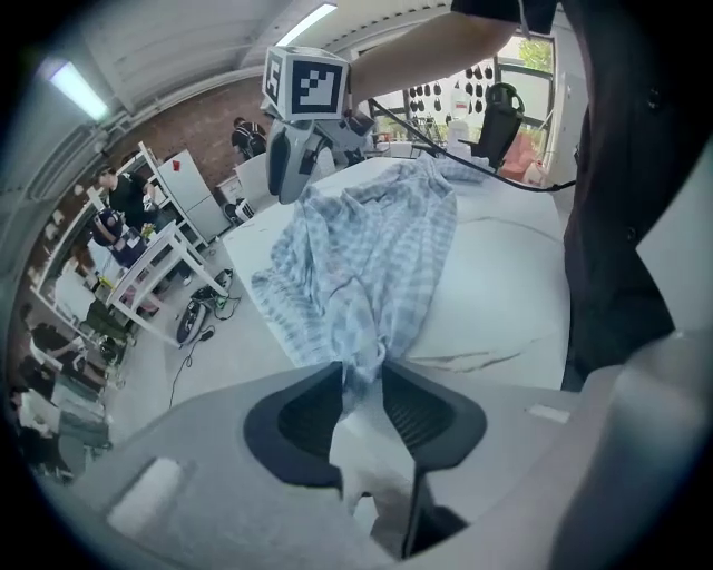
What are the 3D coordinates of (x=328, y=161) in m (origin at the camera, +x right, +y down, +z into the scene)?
(-0.726, -2.653, 3.330)

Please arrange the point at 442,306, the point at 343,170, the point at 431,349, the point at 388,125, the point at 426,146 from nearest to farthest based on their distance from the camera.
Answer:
the point at 431,349, the point at 442,306, the point at 343,170, the point at 426,146, the point at 388,125

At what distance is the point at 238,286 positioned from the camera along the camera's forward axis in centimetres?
142.1

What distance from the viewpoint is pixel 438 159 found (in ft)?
1.262

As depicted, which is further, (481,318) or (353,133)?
(353,133)

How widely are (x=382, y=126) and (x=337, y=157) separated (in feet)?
4.266

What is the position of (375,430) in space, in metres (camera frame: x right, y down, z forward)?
(0.013, 0.127, 0.112)

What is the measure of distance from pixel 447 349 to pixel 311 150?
0.894ft

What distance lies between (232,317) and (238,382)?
566 millimetres

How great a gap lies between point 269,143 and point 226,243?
0.305 metres

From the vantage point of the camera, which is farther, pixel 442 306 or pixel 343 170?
pixel 343 170

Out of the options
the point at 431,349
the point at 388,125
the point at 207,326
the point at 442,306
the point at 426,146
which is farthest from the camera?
the point at 388,125

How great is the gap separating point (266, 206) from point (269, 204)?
0.039 meters

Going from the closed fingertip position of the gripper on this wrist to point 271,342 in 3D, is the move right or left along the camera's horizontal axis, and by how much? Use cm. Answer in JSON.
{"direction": "left", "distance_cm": 59.8}

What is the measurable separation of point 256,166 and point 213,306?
4.480 feet

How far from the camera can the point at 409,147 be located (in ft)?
9.502

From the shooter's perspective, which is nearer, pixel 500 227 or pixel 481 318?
pixel 481 318

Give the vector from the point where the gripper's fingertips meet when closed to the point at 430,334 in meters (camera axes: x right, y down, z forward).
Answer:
(0.062, 0.002, 0.046)

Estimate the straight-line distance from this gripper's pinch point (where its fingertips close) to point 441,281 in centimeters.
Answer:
13.5

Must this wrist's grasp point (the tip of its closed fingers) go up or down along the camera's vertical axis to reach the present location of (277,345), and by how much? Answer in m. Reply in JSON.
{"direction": "down", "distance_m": 0.379}

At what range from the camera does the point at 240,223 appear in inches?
92.25

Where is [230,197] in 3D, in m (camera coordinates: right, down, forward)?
(-2.226, -1.395, 2.293)

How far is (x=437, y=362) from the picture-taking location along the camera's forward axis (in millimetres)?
138

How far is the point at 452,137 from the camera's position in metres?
2.028

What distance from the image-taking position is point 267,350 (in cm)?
97.0

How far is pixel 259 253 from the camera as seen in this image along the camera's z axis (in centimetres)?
30.6

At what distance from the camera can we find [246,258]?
0.988 ft
